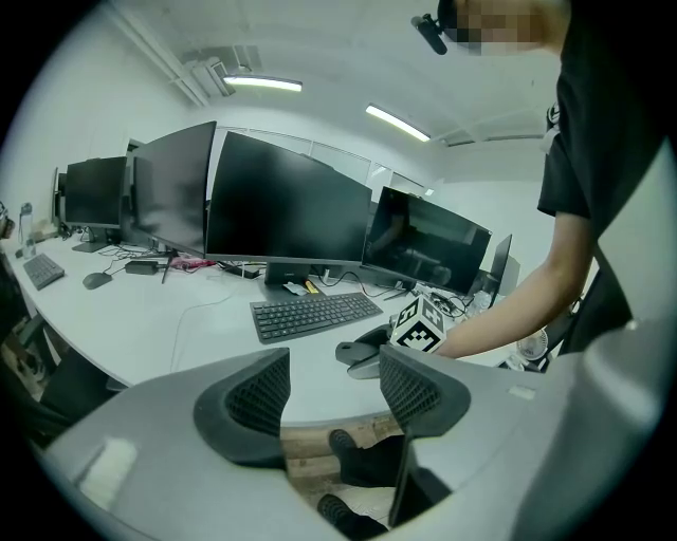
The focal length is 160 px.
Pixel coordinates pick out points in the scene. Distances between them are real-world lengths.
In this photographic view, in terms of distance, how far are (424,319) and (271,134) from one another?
345.6cm

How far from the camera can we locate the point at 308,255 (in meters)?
0.495

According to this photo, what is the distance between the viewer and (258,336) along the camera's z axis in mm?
307

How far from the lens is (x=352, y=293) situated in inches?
24.24

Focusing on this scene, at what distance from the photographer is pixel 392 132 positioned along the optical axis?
2.577m

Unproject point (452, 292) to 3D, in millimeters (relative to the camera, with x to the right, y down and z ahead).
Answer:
(591, 116, 728)

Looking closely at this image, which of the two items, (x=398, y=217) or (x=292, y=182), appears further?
(x=398, y=217)

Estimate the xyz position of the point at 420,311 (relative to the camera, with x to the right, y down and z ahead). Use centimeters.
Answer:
(12.5, 6.3, 22.5)

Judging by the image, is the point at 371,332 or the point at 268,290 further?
the point at 268,290

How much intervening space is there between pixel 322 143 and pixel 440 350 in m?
3.340

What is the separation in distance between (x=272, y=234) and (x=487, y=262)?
3047 millimetres

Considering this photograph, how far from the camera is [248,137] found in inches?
11.80

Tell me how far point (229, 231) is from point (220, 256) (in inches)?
2.47

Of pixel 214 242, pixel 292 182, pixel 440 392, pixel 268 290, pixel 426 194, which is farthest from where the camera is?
pixel 426 194

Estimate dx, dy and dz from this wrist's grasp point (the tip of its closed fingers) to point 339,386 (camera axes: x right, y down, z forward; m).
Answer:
(-0.008, 0.161, 0.145)

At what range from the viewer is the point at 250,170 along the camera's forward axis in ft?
1.081

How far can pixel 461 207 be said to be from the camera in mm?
2568

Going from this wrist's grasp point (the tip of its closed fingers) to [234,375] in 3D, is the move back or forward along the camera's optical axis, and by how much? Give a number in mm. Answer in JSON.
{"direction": "back", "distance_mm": 48}

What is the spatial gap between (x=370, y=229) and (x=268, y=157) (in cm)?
45.8

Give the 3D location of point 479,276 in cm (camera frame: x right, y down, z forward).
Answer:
(105.6, 4.8, 97.0)

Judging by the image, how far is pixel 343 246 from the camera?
0.581 m

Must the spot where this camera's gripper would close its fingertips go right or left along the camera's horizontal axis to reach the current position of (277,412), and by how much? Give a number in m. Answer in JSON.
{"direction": "left", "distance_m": 0.051}

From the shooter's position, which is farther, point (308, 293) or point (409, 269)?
point (409, 269)

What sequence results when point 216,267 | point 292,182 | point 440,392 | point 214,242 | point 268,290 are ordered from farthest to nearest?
point 216,267 → point 268,290 → point 292,182 → point 214,242 → point 440,392

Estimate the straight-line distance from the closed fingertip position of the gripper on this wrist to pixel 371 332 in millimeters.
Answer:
264

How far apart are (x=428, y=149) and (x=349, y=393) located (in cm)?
442.9

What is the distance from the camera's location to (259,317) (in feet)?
1.145
